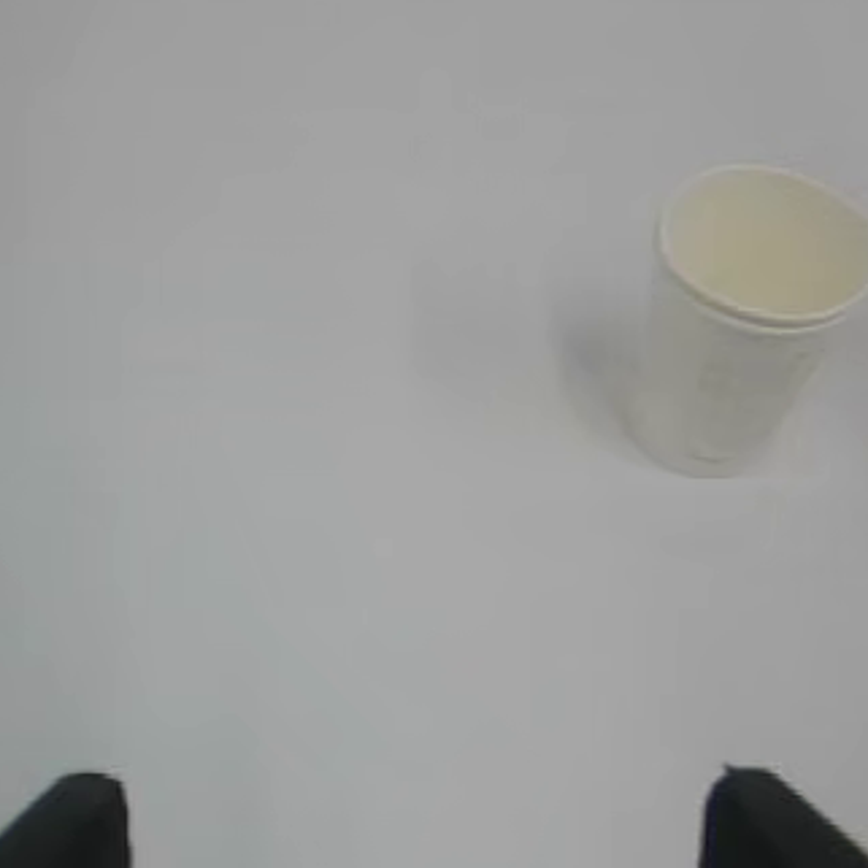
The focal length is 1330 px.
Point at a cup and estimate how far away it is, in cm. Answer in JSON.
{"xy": [766, 255], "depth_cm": 46.2}
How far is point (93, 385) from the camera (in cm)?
48.4
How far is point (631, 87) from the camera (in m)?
0.626
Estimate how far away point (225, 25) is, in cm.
63.0
